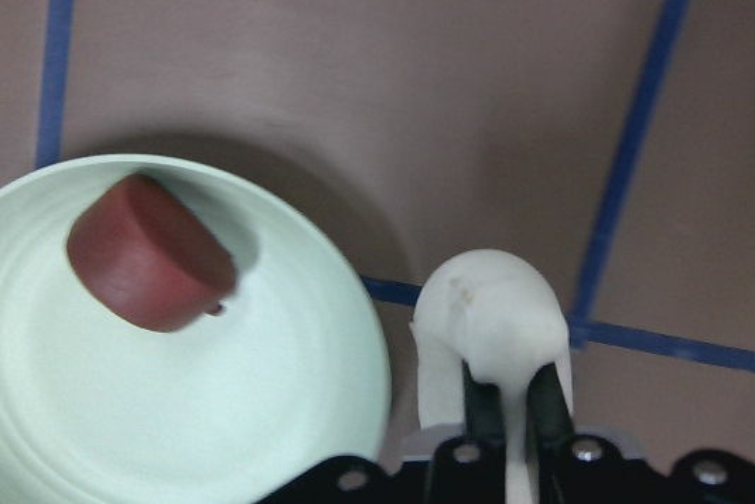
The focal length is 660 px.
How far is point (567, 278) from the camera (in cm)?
28.8
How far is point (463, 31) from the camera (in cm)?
26.4
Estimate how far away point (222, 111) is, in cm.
27.1
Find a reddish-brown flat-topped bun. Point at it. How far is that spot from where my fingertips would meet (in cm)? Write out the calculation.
Where the fingertips would meet: at (507, 402), depth ~ 16.0 cm
Reddish-brown flat-topped bun: at (143, 255), depth ~ 24.1 cm
Ahead = object depth - fingertip depth = 24.1 - 16.0 = 8.1 cm
Right of the fingertips ~ -12.7 cm
Down from the fingertips ~ -2.5 cm
Distance = sqrt(ahead**2 + right**2 + down**2) = sqrt(8.1**2 + (-12.7)**2 + (-2.5)**2) = 15.3 cm
